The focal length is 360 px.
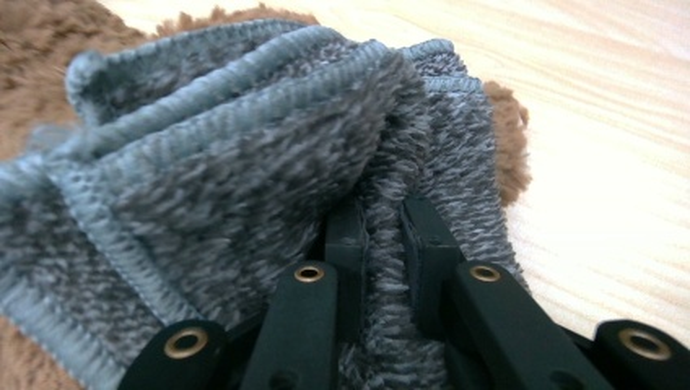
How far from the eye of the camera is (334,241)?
3.04 inches

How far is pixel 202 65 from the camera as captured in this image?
8.5 centimetres

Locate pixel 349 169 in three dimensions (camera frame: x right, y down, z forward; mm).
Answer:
(1, -6, 90)

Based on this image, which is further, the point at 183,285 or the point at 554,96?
the point at 554,96

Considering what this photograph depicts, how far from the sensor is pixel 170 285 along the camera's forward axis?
75 mm

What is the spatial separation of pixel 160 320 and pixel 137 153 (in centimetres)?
3.6

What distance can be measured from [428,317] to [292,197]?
0.041 m

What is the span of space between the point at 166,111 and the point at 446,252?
65 millimetres

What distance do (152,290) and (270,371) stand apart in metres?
0.040

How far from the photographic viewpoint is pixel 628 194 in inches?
7.48

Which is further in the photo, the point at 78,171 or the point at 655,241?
the point at 655,241

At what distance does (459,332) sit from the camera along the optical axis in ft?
0.234

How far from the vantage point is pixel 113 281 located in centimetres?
7.4

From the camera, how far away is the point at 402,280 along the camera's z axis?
86mm

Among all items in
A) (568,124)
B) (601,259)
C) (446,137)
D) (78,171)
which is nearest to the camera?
(78,171)

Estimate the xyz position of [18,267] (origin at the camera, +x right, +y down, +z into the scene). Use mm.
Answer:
(-65, 15, 70)

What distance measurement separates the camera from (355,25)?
25.7 centimetres

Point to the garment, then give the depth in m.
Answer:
[204, 171], 0.070 m
